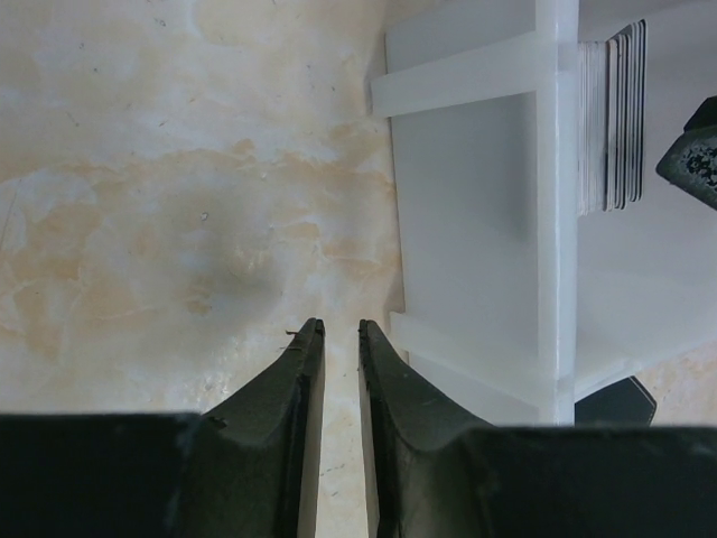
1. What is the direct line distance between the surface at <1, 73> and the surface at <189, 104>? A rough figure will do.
5 centimeters
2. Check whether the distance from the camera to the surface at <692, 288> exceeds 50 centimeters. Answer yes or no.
no
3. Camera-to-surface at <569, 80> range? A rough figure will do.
12 centimeters
